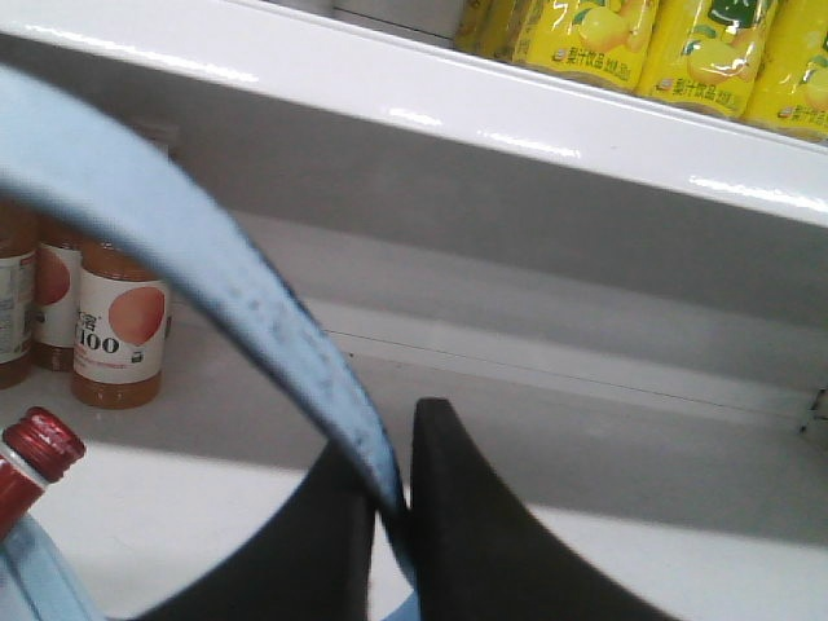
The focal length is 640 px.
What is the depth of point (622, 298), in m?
0.673
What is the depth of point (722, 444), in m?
0.684
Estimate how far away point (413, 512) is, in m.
0.102
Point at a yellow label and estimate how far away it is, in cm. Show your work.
Pixel: (708, 42)
Edges: (654, 32), (760, 62)
Size in the image = √((760 - 654)² + (62 - 32)²) = 110 px
Real size ≈ 5.7 cm
Distance from the camera = focal length × real size / size in the image = 640 × 5.7 / 110 = 33.2 cm
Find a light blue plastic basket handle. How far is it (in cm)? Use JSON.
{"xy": [73, 164], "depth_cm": 6.9}
